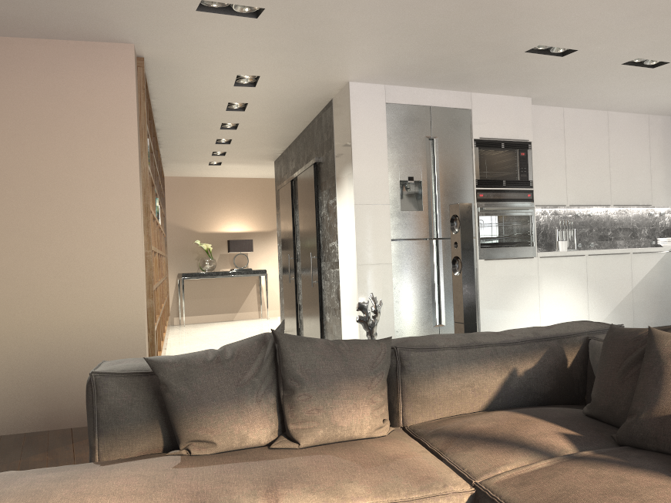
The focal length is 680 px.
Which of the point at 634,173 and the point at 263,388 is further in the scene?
the point at 634,173

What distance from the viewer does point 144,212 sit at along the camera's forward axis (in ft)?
16.2

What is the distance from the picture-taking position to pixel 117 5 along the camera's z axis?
156 inches

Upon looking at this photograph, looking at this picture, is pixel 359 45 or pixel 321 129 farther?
pixel 321 129

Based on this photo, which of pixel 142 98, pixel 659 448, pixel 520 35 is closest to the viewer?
pixel 659 448

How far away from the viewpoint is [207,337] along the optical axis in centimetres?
947

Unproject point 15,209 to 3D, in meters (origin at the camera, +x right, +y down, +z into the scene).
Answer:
(-2.00, -0.27, 4.51)

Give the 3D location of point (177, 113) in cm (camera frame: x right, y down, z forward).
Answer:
(-154, -135, 685)

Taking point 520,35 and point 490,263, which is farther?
point 490,263

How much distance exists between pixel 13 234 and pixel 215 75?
1.93 meters

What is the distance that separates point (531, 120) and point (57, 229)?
14.0 feet

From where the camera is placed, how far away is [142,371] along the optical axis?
2.41 metres

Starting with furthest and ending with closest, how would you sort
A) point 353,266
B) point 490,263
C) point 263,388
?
point 490,263, point 353,266, point 263,388

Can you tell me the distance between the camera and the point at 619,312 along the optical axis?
6.76 meters

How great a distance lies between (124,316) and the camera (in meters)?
4.62

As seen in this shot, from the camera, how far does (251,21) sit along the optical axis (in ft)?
14.0

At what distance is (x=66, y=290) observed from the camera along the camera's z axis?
4.56m

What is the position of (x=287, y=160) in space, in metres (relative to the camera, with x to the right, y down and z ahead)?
(-0.62, -1.20, 9.04)

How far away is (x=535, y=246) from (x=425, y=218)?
124 cm

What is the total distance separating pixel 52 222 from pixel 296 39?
198 centimetres

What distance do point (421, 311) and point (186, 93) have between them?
279 cm

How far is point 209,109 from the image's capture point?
6696mm

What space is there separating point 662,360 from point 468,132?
443cm
